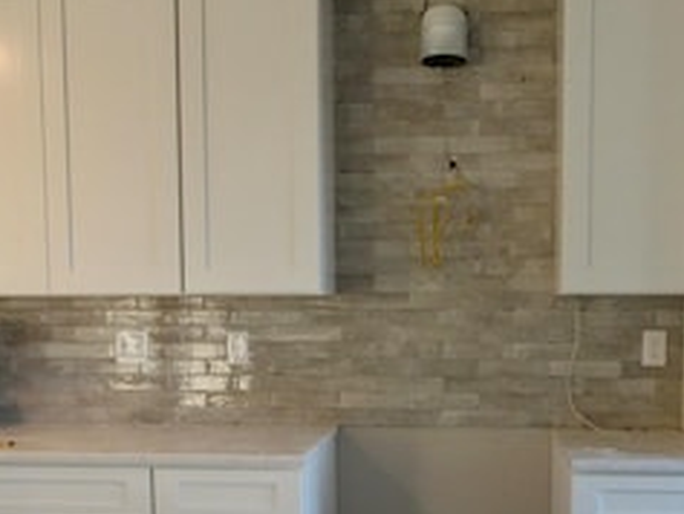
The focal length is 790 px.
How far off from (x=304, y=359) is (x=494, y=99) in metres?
1.09

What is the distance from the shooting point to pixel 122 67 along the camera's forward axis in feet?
8.57

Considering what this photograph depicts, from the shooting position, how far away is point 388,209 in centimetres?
274

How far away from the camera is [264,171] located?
253cm

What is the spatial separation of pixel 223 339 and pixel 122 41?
3.25ft

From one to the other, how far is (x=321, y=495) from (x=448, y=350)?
0.66m

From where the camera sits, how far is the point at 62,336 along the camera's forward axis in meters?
2.90

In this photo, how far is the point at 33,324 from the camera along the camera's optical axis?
2917 millimetres

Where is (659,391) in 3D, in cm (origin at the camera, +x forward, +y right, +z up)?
(257, 109, -46)

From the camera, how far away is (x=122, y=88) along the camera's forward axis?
261cm

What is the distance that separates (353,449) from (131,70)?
1406 millimetres

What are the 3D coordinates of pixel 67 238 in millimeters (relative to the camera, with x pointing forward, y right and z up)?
(2618, -853, 40)

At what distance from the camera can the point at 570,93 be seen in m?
2.37

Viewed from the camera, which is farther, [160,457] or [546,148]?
[546,148]

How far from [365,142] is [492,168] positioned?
44cm

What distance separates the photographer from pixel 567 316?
263 cm

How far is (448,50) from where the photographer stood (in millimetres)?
2562

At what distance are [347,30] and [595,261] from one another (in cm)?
116

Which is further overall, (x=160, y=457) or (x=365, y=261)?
(x=365, y=261)

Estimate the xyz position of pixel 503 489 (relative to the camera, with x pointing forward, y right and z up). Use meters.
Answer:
(2.60, 0.56, -0.80)
